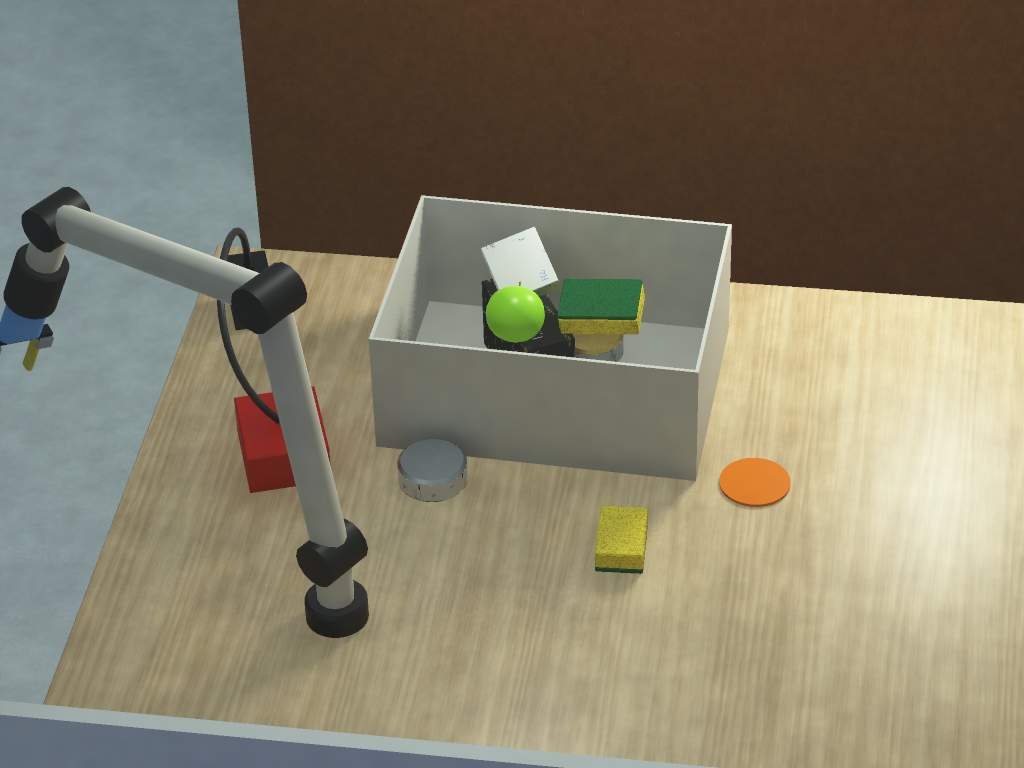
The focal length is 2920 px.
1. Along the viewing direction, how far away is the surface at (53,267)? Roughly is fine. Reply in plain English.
The distance between the lens and the surface at (53,267) is 11ft.
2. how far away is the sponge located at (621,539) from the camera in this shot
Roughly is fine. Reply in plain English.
The distance from the camera to the sponge located at (621,539) is 11ft.
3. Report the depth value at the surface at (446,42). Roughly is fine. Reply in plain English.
The surface at (446,42) appears at a camera distance of 13ft.
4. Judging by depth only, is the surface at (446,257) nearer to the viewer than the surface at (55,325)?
Yep.
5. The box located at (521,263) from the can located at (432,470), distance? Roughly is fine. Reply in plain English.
The box located at (521,263) and the can located at (432,470) are 1ft apart.
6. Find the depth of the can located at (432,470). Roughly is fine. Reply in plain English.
The can located at (432,470) sits 12ft from the camera.
